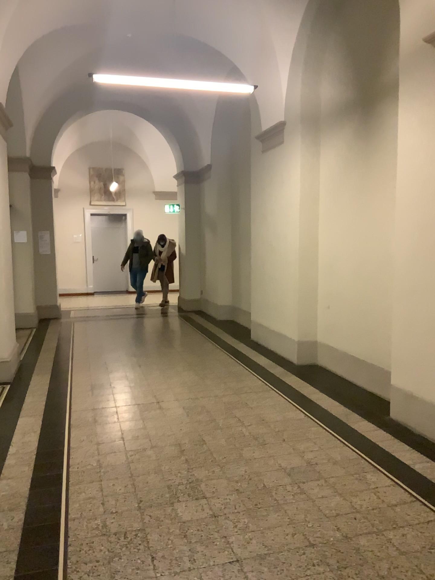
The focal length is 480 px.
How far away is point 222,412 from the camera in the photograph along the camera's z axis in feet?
14.2

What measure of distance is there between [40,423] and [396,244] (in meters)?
3.35

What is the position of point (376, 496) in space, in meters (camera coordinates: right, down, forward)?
(0.96, 1.28, 2.91)

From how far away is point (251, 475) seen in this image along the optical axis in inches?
125

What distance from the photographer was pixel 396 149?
4016 mm

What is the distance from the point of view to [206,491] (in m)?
2.98

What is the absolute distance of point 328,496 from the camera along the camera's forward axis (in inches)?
115

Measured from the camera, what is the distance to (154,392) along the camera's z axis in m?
4.83

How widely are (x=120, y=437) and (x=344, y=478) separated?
1.71 meters

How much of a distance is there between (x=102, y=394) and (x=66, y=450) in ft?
3.89

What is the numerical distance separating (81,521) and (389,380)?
2.83m

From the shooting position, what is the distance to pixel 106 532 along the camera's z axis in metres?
2.58

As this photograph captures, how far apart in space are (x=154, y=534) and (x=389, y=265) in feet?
9.87

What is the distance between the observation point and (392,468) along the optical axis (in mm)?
3260

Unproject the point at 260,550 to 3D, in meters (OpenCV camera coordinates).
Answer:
(0.22, 1.34, 2.43)

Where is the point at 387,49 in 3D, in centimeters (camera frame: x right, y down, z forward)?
(165, -226, 467)

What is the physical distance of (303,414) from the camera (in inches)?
168
